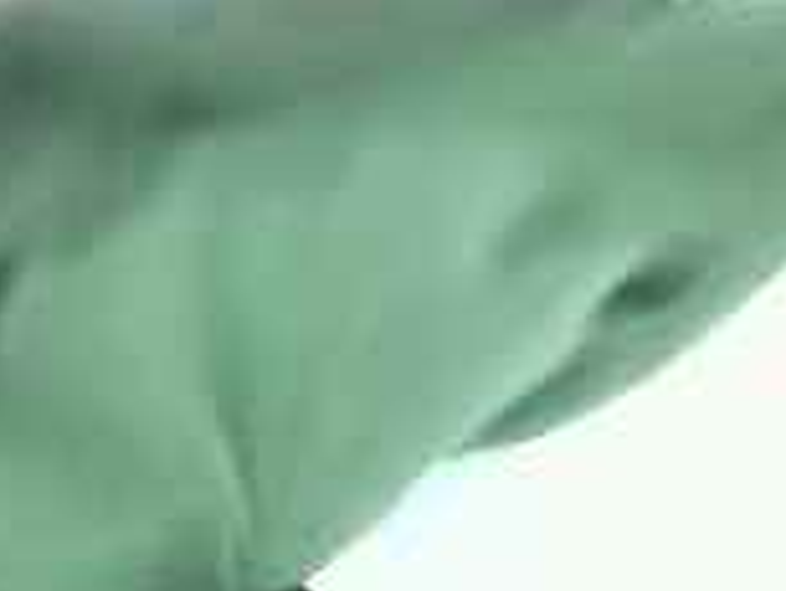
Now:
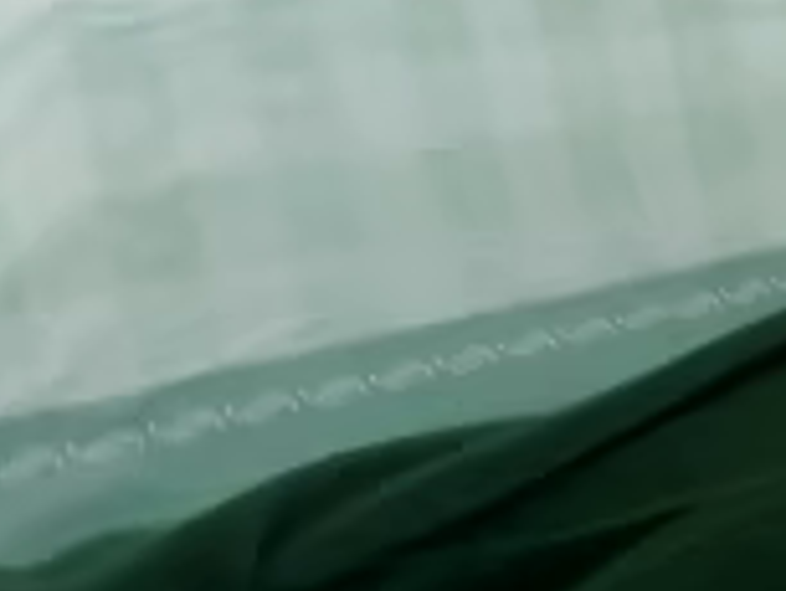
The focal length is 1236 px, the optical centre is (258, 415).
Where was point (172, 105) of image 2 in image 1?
out of view
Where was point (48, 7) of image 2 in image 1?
out of view
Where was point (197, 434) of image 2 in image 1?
out of view
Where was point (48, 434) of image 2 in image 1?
out of view
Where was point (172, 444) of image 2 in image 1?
out of view
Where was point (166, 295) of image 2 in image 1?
out of view
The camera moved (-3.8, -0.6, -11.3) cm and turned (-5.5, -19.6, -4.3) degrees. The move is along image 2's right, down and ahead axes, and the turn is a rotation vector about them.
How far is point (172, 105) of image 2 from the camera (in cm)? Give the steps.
Same point in image 1: out of view, so can't triangulate
Depth ≈ 50.5 cm
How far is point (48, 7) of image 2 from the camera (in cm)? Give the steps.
Same point in image 1: out of view, so can't triangulate
Depth ≈ 49.1 cm
